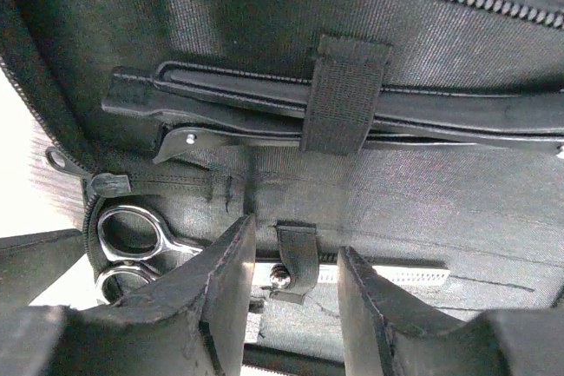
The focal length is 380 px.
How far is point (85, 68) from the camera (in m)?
0.114
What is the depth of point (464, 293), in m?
0.169
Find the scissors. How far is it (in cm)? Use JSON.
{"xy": [131, 267], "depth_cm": 15.7}
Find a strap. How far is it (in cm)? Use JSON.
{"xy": [350, 60], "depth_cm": 10.0}
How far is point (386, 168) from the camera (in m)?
0.130
